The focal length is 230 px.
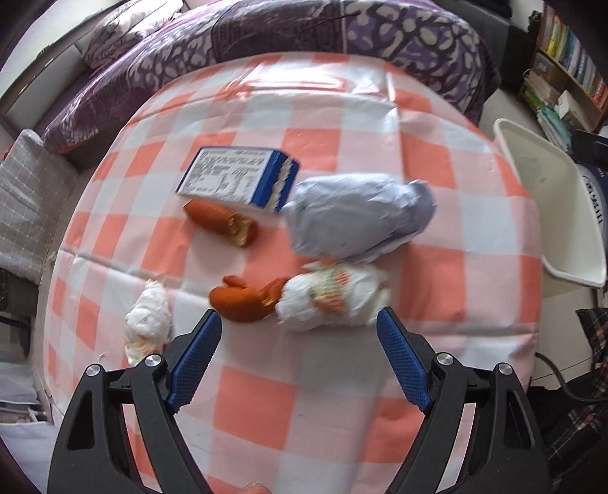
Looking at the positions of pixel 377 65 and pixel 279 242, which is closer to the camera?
pixel 279 242

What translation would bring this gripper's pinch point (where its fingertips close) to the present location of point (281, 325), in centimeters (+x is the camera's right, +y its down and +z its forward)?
(-1.2, 1.5, 2.0)

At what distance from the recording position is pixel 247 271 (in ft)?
0.554

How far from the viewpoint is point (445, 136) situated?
18.6 centimetres

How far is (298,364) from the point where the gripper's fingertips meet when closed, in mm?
39

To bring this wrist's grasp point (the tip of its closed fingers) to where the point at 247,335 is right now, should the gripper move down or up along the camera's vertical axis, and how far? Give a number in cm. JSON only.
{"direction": "down", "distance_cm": 2.3}

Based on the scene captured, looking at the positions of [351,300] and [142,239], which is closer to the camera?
[351,300]

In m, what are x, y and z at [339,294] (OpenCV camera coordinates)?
(0.021, 0.023, 0.122)

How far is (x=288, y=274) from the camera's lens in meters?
0.163

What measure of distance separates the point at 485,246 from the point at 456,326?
0.069 m

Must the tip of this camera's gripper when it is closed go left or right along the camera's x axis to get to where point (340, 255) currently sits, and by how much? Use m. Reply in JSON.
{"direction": "right", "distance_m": 0.024}

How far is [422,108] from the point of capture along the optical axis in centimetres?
21.1

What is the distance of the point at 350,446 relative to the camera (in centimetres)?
11.2

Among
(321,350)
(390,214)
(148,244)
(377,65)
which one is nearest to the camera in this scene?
(390,214)

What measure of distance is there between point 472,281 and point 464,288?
1.0 cm

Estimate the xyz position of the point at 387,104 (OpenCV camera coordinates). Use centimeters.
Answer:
(9.3, -15.7, 20.1)

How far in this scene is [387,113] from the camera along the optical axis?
19.6cm

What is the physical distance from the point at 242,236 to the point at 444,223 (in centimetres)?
15.5

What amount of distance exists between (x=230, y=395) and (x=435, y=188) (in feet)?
0.739

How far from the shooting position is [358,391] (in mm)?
127

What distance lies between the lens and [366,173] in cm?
18.0

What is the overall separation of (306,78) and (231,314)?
28.6cm

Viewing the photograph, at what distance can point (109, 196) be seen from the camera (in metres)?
0.235

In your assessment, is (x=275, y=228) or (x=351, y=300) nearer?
(x=351, y=300)

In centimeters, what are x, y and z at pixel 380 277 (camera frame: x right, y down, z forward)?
(4.7, 1.5, 13.0)

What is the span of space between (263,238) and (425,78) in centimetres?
41.7

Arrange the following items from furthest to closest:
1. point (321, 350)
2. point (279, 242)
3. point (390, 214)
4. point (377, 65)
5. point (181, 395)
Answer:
point (377, 65) → point (279, 242) → point (321, 350) → point (390, 214) → point (181, 395)
